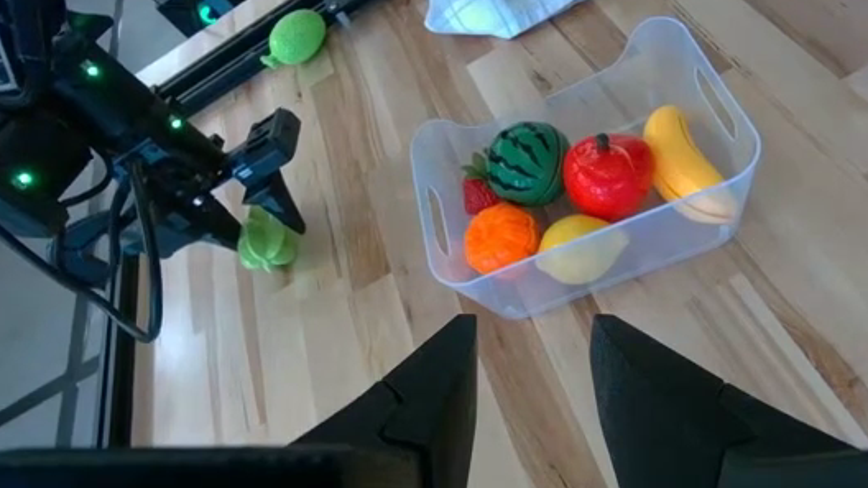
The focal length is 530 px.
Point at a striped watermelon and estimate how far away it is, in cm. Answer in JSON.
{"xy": [526, 151], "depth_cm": 34.8}
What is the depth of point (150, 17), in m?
2.909
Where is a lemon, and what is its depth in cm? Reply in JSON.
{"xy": [577, 263], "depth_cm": 30.3}
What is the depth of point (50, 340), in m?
1.956
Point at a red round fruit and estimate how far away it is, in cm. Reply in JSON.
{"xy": [610, 163], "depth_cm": 32.6}
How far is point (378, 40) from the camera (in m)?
0.578
